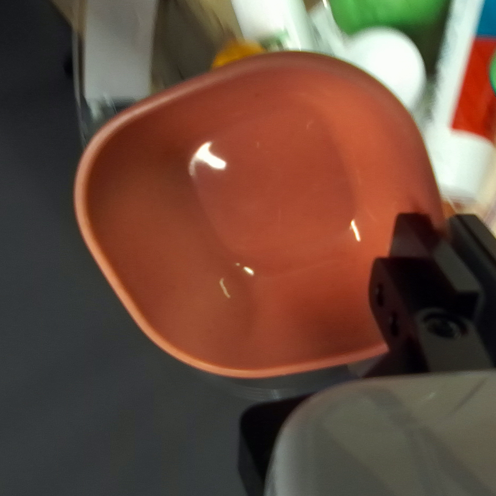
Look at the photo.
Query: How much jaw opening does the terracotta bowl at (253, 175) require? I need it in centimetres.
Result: 9.3
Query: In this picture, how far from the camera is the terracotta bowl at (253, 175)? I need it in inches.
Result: 7.3
